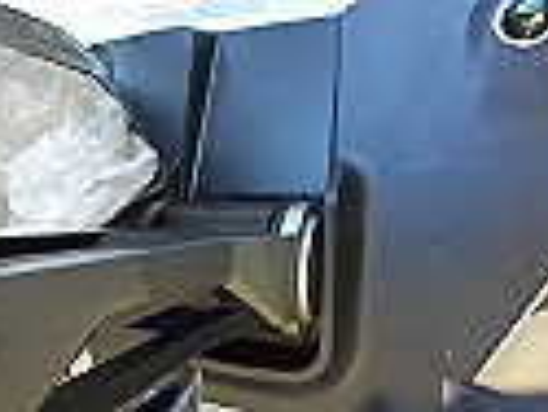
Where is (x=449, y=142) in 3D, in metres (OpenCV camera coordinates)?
(0.173, -0.063, 0.393)

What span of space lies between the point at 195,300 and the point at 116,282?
123 millimetres

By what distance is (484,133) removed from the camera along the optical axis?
38.4 cm

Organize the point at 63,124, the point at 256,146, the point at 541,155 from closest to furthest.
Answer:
the point at 63,124 < the point at 541,155 < the point at 256,146

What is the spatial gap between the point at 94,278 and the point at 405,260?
0.308 metres

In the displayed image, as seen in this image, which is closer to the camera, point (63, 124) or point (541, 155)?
point (63, 124)

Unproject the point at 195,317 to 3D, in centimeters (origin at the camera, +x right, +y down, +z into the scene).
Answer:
(-5.6, 8.0, 28.2)

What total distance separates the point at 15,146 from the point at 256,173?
258 millimetres

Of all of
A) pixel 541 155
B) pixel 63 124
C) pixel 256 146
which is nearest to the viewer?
pixel 63 124

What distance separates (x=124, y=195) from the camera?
0.302m

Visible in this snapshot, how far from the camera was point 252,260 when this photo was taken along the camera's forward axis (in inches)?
11.73

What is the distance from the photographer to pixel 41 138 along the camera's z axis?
0.283 m

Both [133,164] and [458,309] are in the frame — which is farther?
[458,309]

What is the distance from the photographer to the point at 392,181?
1.330ft

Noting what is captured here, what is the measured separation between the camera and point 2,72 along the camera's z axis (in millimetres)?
279

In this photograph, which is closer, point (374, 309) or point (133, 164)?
point (133, 164)

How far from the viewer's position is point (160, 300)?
20.5 centimetres

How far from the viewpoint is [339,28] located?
0.449m

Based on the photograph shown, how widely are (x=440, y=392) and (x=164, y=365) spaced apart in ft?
0.841

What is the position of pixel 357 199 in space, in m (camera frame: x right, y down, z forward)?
(0.087, -0.007, 0.414)

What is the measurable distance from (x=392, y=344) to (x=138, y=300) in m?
0.284

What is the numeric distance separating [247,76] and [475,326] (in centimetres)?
37.9

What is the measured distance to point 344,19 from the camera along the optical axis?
440 mm
